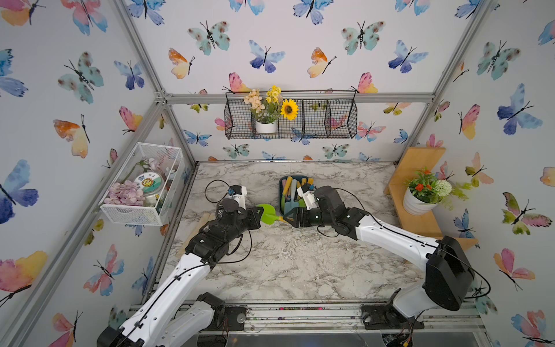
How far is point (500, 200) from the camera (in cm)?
65.4
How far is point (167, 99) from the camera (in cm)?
94.6
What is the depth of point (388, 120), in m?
1.05
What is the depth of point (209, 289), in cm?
82.2
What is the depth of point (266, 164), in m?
1.23
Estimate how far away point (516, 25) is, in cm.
73.8
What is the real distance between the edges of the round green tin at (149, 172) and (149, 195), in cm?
7.6
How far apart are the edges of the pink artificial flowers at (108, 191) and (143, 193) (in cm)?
8.4
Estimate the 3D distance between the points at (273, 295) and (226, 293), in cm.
17.5
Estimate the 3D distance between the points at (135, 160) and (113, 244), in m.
0.28
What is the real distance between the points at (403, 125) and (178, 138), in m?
1.12
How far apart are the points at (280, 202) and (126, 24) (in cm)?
84.4
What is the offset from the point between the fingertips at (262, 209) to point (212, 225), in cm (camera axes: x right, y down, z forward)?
-10.8, 1.8, -20.0
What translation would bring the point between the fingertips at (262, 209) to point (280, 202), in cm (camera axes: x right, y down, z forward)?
5.6, -0.3, 23.0
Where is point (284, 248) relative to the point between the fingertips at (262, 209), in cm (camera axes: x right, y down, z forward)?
7.6, 18.5, 15.3
